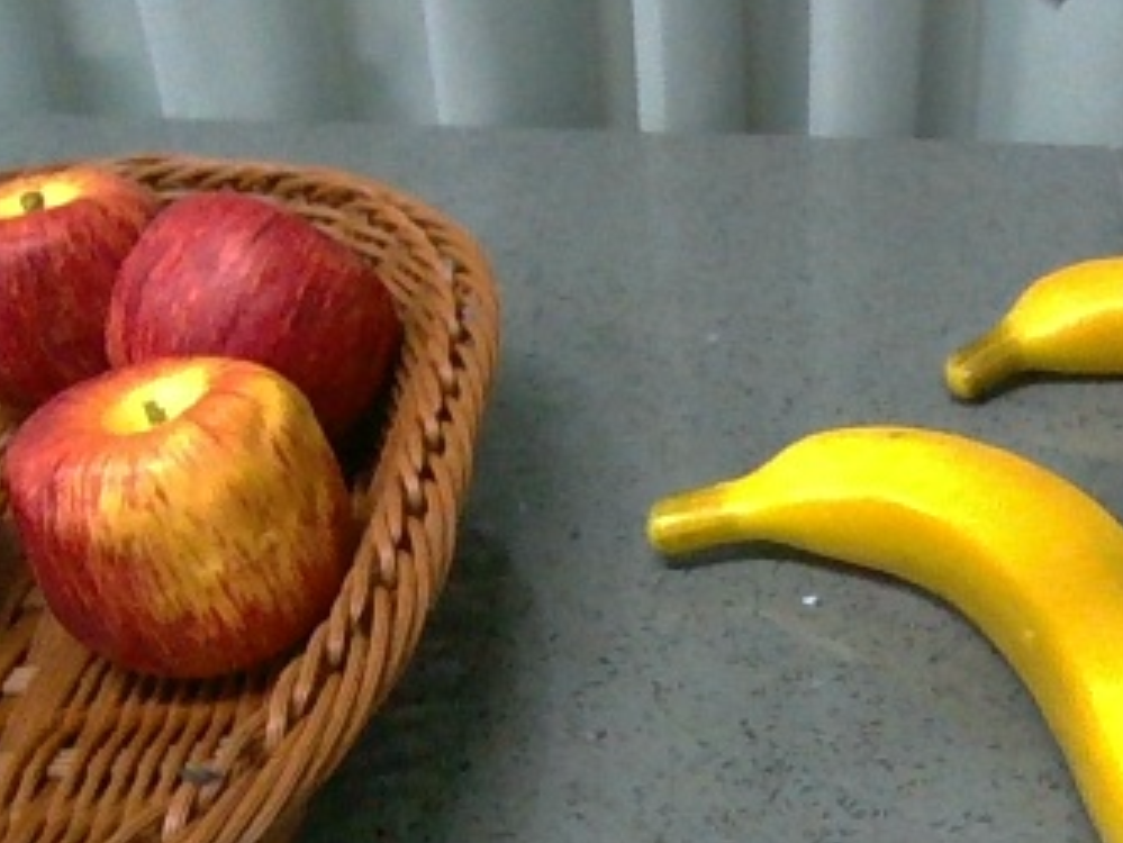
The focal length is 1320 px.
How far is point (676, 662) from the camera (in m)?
0.331
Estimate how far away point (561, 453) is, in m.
0.409
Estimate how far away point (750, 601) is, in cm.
35.0
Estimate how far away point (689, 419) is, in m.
0.425
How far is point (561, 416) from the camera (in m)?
0.429
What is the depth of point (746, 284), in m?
0.504
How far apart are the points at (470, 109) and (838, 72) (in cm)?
18.1
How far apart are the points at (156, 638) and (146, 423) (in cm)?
4.8
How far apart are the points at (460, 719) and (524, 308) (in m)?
0.211
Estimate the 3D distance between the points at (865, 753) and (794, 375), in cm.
17.4
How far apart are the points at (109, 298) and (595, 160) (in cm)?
30.1
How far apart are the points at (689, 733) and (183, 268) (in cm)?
17.1
